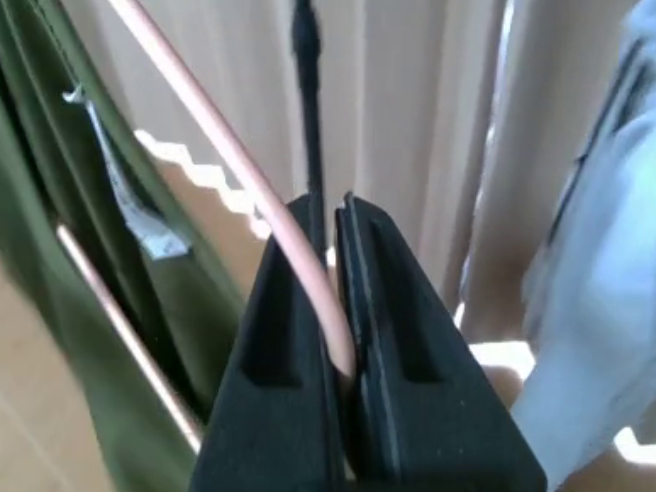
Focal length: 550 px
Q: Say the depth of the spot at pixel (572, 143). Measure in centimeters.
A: 76.1 centimeters
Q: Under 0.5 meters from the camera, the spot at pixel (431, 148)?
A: No
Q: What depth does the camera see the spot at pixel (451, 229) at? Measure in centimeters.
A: 99.5 centimeters
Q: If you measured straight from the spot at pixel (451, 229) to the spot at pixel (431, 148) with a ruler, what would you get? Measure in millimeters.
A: 178 millimeters
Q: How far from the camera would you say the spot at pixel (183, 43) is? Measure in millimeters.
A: 1009 millimeters
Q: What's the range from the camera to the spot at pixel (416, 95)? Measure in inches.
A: 31.3 inches
